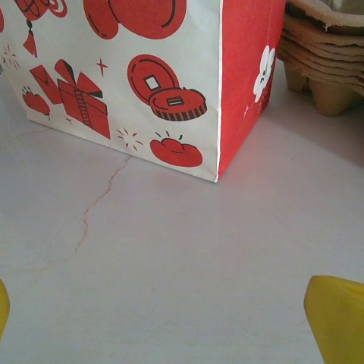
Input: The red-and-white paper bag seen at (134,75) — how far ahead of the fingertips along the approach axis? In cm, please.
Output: 11.9 centimetres
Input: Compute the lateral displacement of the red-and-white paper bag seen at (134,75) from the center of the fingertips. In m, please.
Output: Left 0.012 metres
